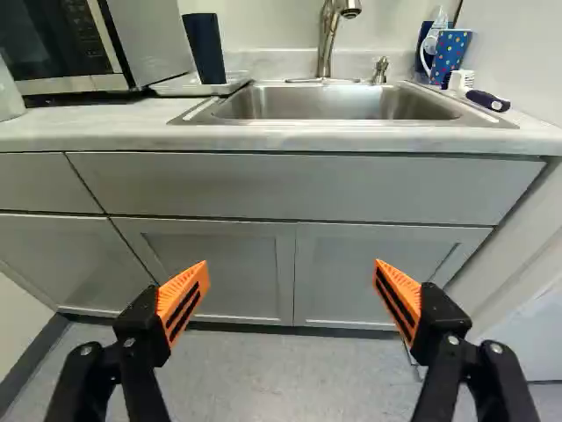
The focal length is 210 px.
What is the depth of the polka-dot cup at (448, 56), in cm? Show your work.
Physical size ≈ 7.6 cm
Opposite edges: (436, 54), (462, 59)
Size in pixels = √((462 - 436)² + (59 - 54)²) = 26 px
Distance = focal length × physical size / size in pixels = 210 × 7.6 / 26 = 61.4 cm
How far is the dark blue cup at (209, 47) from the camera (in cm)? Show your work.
Physical size ≈ 7.6 cm
Opposite edges: (191, 51), (221, 46)
Size in pixels = √((221 - 191)² + (51 - 46)²) = 30 px
Distance = focal length × physical size / size in pixels = 210 × 7.6 / 30 = 53.2 cm
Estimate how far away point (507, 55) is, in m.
0.46
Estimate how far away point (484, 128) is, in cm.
34.5
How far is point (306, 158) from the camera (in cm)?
37.2
